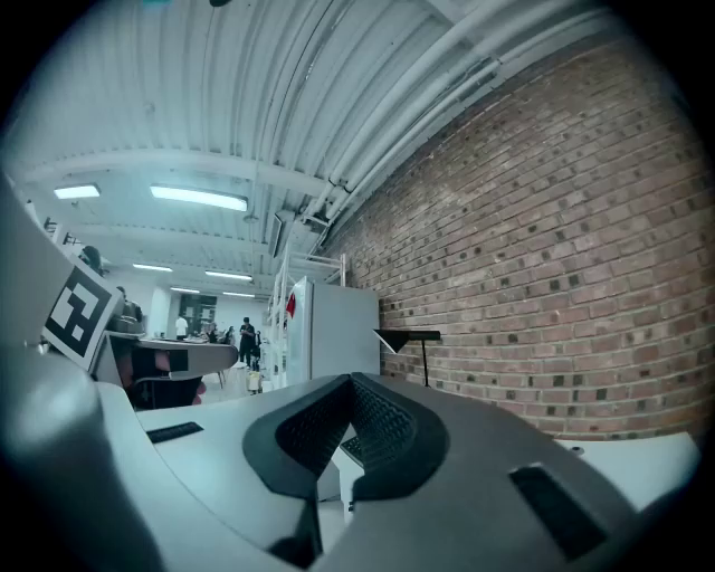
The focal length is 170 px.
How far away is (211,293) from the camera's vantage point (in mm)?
3779

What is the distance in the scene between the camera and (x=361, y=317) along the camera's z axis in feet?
3.52

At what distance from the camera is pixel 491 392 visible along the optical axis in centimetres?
53.6

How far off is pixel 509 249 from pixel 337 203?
59.35 inches

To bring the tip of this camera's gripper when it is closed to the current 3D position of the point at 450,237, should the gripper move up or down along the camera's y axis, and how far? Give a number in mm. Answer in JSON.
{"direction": "up", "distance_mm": 325}

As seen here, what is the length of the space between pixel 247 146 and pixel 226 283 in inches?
143.04

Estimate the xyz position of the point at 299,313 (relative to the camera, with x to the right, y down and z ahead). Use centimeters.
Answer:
(-32.3, 14.7, 93.6)

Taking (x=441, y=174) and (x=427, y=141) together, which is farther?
(x=427, y=141)

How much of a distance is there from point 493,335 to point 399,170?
1371 mm

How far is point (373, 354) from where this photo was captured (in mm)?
1060

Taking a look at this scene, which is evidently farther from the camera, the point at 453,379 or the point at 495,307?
the point at 453,379

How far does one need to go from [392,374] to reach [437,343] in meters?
0.41

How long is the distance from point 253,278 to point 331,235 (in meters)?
2.56

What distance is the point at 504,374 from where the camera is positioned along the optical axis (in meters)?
0.51

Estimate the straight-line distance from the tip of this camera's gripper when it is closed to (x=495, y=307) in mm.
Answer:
775

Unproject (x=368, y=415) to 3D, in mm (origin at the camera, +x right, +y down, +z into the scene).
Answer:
(7, 73, 83)

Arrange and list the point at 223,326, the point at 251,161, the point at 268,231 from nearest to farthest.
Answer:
the point at 251,161 < the point at 268,231 < the point at 223,326

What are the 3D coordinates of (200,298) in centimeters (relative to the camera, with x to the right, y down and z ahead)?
(-420.5, 29.7, 359.7)

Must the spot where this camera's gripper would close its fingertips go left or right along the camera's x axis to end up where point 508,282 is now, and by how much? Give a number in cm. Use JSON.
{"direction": "right", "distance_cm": 63.9}

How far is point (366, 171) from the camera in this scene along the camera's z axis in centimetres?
123.7

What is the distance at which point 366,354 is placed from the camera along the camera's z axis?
40.66 inches

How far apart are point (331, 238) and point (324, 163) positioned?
39.91 inches

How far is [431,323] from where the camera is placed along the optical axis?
0.87 m

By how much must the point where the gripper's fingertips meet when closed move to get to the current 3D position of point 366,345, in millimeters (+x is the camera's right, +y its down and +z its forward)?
(76, 319, 942)

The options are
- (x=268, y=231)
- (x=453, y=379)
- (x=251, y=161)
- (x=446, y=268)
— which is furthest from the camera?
(x=268, y=231)

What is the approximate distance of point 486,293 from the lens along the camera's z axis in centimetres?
63.8

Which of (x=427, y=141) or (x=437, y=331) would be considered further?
(x=427, y=141)
